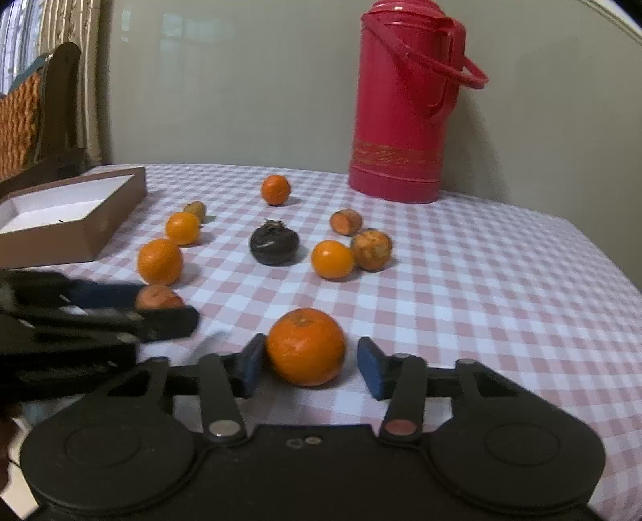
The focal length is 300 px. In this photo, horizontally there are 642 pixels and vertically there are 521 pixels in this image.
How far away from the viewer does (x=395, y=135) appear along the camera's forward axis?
1.212 ft

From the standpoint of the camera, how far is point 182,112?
1.828ft

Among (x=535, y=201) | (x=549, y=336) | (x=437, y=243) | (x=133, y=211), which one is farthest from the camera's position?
(x=535, y=201)

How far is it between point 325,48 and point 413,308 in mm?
498

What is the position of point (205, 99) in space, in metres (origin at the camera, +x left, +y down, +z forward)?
(0.236, -0.372, 0.532)

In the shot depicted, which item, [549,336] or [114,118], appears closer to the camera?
[549,336]

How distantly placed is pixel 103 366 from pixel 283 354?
0.081 metres

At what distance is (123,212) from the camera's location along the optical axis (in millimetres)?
313

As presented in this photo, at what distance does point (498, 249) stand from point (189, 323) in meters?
0.330

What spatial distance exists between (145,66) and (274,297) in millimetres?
708

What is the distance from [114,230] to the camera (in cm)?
28.9

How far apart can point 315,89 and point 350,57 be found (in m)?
0.092

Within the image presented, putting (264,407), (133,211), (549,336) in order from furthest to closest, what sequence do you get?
(133,211), (549,336), (264,407)

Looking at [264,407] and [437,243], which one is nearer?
[264,407]

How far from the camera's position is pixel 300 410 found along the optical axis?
0.137 metres

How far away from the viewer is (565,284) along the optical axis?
0.248 metres

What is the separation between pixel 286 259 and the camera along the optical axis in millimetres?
247

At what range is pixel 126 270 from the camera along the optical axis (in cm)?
22.8

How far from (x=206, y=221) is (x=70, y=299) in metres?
0.200

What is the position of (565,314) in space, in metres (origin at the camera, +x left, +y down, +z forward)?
(-0.235, 0.039, 0.205)

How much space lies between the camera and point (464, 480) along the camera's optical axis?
3.8cm

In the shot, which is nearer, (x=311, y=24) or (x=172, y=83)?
(x=311, y=24)

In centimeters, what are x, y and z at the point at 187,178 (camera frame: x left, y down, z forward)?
(22.5, -16.4, 47.1)
